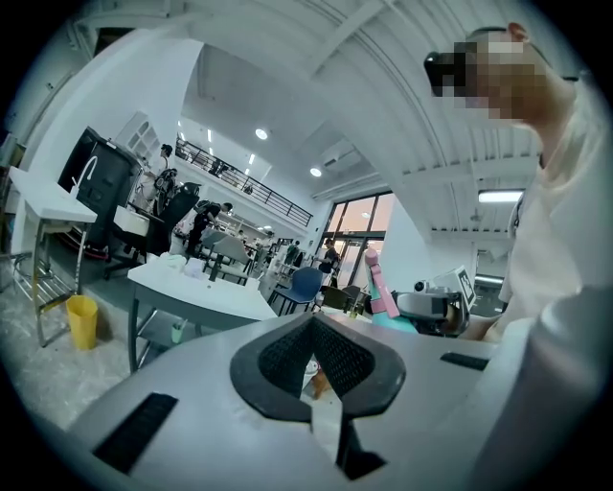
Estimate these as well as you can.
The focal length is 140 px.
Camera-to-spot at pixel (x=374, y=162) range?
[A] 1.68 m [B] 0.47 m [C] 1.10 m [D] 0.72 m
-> [A] 1.68 m
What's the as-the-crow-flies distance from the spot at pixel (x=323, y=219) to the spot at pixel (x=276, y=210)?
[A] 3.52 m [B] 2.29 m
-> [B] 2.29 m
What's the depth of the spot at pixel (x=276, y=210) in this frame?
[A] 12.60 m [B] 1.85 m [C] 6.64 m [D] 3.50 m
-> [C] 6.64 m
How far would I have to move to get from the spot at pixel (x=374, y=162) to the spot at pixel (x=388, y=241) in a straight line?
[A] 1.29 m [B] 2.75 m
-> [B] 2.75 m
